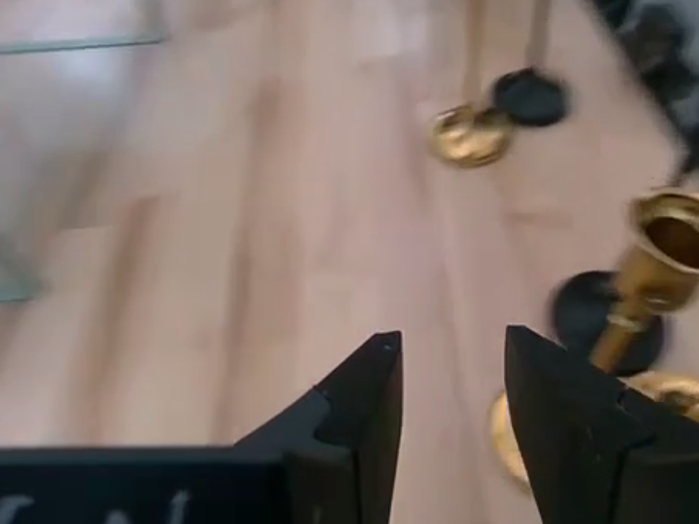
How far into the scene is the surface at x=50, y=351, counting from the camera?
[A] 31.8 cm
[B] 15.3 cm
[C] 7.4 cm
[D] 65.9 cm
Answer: A
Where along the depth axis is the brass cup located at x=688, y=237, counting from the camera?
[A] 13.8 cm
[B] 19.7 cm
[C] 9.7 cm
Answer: A
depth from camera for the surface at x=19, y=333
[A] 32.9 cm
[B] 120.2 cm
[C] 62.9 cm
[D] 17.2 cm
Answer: A
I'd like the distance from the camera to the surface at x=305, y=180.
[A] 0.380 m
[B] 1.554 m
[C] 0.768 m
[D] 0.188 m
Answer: A
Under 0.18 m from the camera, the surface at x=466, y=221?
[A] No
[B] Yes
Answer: A
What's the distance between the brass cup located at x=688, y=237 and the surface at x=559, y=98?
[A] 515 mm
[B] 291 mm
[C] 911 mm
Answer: B
